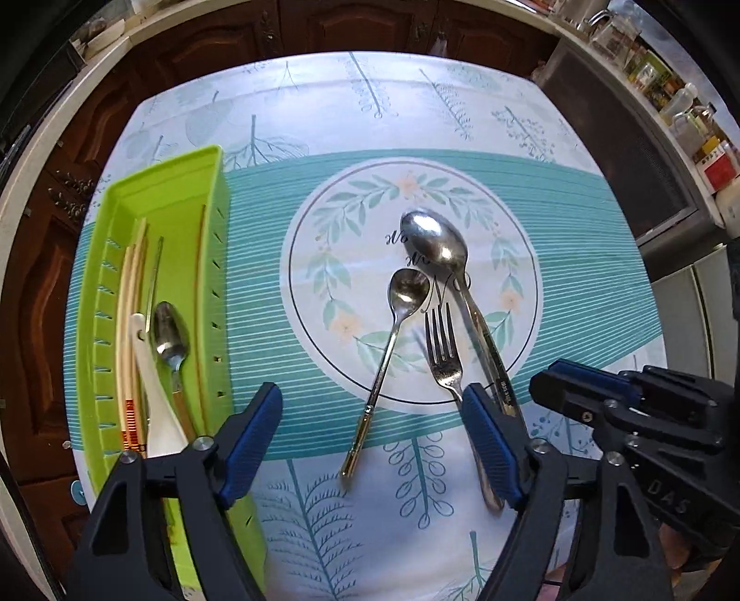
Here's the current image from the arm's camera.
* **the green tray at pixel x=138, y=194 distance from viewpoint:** 6.5 in.
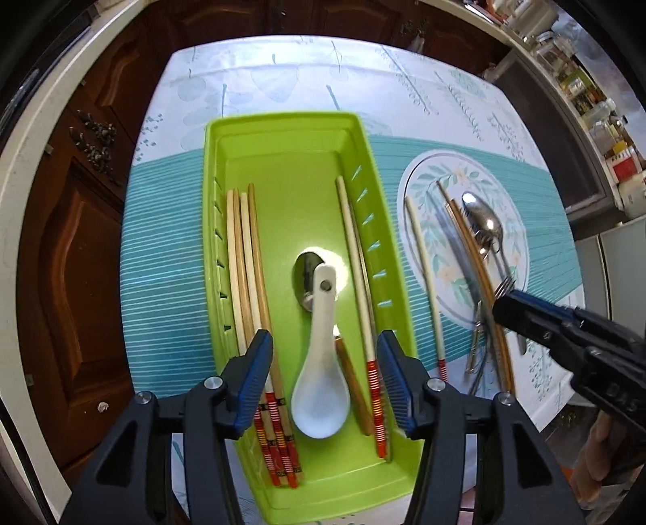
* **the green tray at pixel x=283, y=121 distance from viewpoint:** 6.4 in.
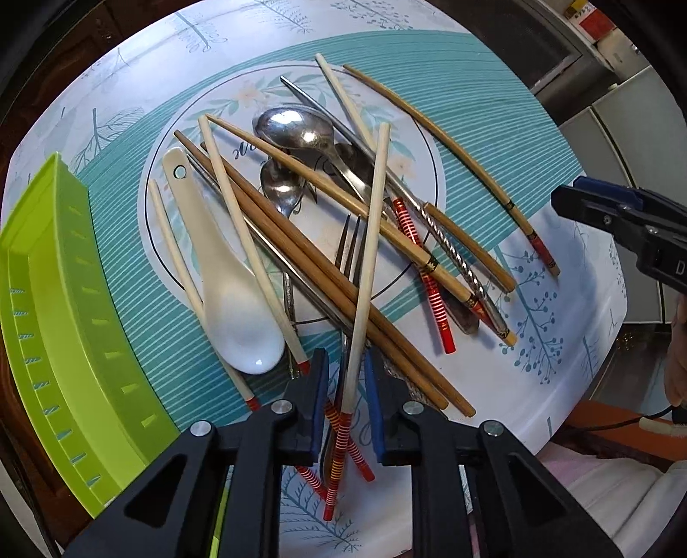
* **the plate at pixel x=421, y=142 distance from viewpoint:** 6.2 in.
